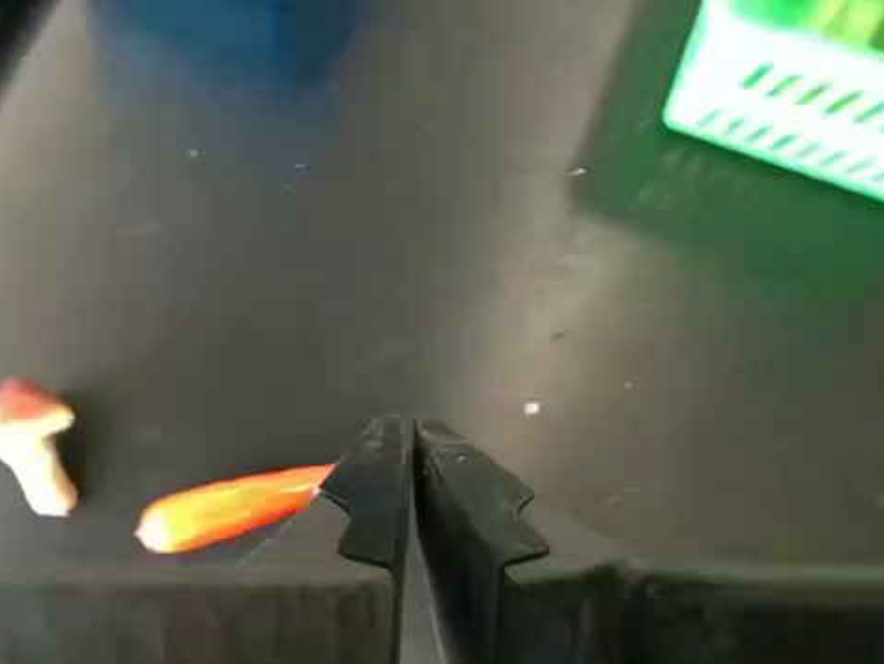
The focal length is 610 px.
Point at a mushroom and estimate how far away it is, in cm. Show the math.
Location: (8, 429)
Edge pixels: (11, 469), (67, 406)
Apparent span = sqrt((67 - 11)**2 + (469 - 406)**2) = 84 px
Actual span ~ 2.1 cm
Distance = focal length * actual span / apparent span = 610 * 2.1 / 84 = 15.2 cm
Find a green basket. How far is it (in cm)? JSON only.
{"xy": [797, 94], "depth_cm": 14.8}
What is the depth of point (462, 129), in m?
0.186
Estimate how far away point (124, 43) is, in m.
0.199
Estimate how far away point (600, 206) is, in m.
0.179
